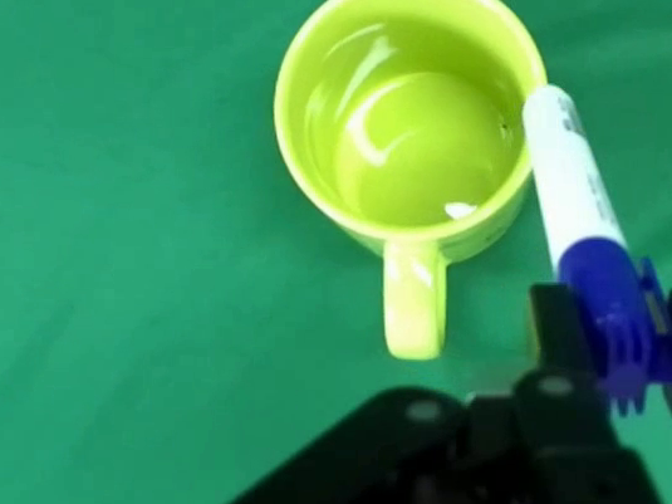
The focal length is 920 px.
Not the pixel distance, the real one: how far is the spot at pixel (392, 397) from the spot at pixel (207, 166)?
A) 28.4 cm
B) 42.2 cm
A)
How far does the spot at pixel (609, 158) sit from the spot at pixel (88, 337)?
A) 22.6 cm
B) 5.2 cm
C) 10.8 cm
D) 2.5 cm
A)
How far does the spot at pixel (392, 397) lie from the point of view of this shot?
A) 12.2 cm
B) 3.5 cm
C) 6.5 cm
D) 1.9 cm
A)
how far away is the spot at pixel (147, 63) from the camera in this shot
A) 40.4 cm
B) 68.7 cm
A)
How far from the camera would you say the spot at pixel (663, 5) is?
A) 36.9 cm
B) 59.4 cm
A)
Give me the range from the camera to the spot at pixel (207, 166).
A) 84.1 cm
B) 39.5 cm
B)
